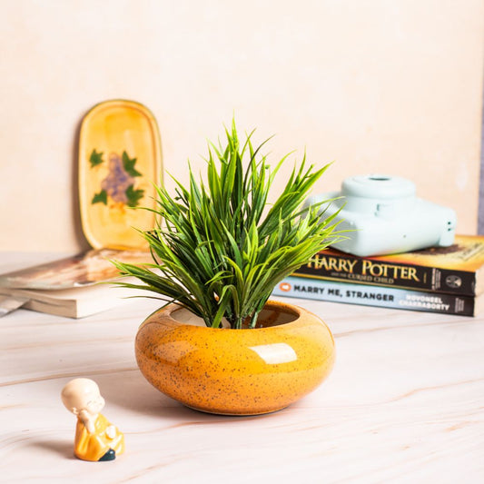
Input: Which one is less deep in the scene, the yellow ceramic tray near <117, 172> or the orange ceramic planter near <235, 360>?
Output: In the depth comparison of the yellow ceramic tray near <117, 172> and the orange ceramic planter near <235, 360>, the closer one is the orange ceramic planter.
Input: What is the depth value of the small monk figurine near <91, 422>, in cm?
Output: The small monk figurine near <91, 422> is at a depth of 76.7 centimetres.
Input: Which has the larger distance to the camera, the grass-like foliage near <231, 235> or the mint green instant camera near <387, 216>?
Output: Comparing the grass-like foliage near <231, 235> with the mint green instant camera near <387, 216>, the object at greater depth is the mint green instant camera.
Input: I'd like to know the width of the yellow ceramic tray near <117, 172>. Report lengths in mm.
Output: The real-world width of the yellow ceramic tray near <117, 172> is close to 104 millimetres.
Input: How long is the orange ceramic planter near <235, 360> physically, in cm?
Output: Taking its longest dimension, the orange ceramic planter near <235, 360> measures about 14.6 centimetres.
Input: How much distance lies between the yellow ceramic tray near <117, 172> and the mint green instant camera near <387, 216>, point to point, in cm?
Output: Measured point to point, the yellow ceramic tray near <117, 172> and the mint green instant camera near <387, 216> are 40.0 centimetres apart.
